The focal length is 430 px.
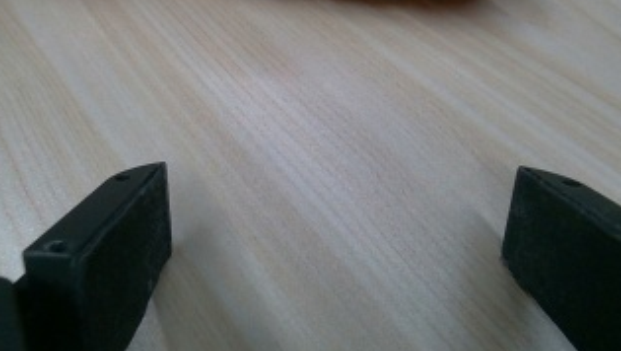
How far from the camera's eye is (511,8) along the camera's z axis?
14.5cm

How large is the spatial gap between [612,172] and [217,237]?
106mm

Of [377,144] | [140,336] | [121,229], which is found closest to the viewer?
[121,229]

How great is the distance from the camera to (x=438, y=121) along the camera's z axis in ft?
0.405

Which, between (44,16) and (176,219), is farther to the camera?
(44,16)

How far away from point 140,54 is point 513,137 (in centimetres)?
11.4

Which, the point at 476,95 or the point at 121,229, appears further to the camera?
the point at 476,95

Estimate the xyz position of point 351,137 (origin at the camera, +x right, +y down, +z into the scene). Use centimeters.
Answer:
(1.1, -1.1, 12.0)

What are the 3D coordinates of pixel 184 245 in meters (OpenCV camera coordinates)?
(-0.031, 0.017, 0.105)

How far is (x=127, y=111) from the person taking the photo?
0.121 metres

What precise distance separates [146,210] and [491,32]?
0.396 ft

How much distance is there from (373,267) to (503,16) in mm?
98

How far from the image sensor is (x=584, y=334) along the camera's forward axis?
0.232 ft

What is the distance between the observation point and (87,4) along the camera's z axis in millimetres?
140

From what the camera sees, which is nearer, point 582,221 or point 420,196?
point 582,221

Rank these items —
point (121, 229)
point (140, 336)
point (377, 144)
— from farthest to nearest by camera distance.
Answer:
point (377, 144) > point (140, 336) > point (121, 229)

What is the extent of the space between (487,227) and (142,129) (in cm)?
9.6

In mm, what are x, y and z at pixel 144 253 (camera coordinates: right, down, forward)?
(-30, 14, 77)

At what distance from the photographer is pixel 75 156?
0.114 m

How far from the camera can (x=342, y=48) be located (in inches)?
5.28

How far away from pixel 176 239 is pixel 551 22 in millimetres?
137

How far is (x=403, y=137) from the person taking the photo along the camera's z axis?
0.121 meters

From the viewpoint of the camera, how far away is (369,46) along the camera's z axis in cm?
13.5
